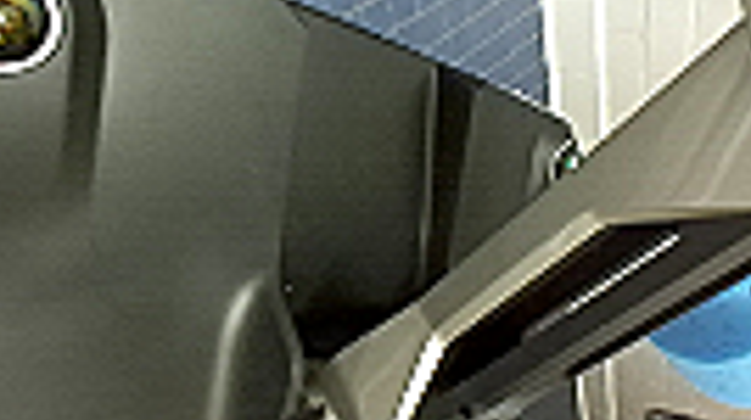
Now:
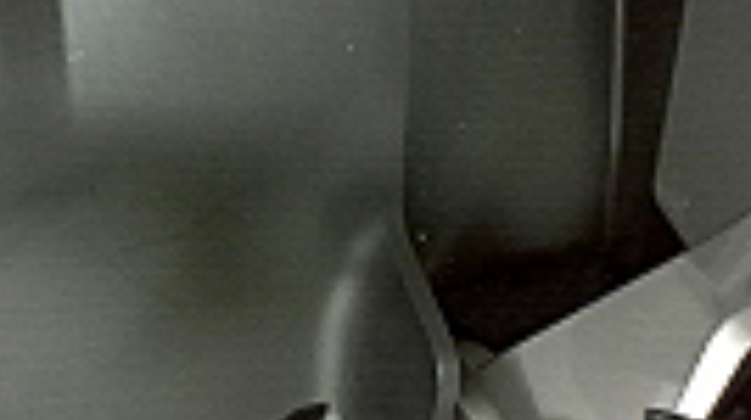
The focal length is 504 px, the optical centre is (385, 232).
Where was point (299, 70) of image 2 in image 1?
[220, 186]
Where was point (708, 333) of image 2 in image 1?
[424, 339]
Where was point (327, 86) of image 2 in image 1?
[236, 196]
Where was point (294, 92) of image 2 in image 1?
[215, 198]
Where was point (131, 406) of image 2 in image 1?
[90, 384]
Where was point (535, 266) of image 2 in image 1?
[368, 314]
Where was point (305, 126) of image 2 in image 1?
[220, 217]
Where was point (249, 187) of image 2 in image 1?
[182, 251]
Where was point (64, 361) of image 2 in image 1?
[55, 351]
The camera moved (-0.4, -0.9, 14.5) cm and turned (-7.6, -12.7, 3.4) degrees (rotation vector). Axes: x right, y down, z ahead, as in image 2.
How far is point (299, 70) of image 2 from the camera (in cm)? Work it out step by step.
Match in image 1: (220, 186)
Lens distortion: small
Corrected for the turn = (220, 186) rotated by (7.6, 12.7, -3.4) degrees = (331, 127)
Shift in y = 127 − 70 = 57 px
Pixels from centre = 127 − 232 = -105 px
Depth = (focal length × move down − pixels from centre × move ahead) / shift = (504 × (-0.9) − (-105) × 14.5) / 57 = (-453.6 − (-1522.5)) / 57 = 1068.9 / 57 = 18.8 cm
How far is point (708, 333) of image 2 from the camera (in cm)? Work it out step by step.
Match in image 1: (424, 339)
Lens distortion: small
Corrected for the turn = (424, 339) rotated by (7.6, 12.7, -3.4) degrees = (543, 268)
Shift in x = 543 − 708 = -165 px
Pixels from centre = 543 − 385 = 158 px
Depth = (focal length × move right − pixels from centre × move ahead) / shift = (504 × (-0.4) − 158 × 14.5) / (-165) = (-201.6 − 2291) / (-165) = -2492.6 / (-165) = 15.1 cm
